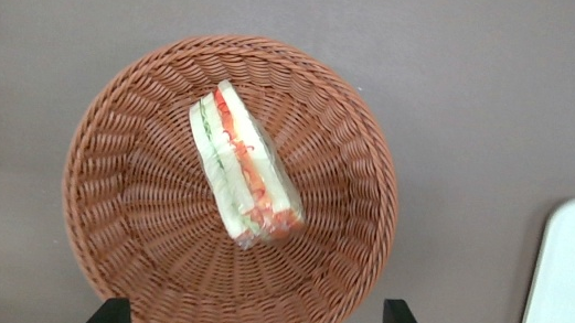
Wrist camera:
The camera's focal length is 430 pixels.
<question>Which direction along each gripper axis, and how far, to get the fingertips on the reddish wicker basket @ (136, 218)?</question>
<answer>0.140 m to the left; 0.039 m down; 0.254 m forward</answer>
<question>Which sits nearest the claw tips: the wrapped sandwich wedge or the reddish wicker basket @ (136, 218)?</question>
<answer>wrapped sandwich wedge</answer>
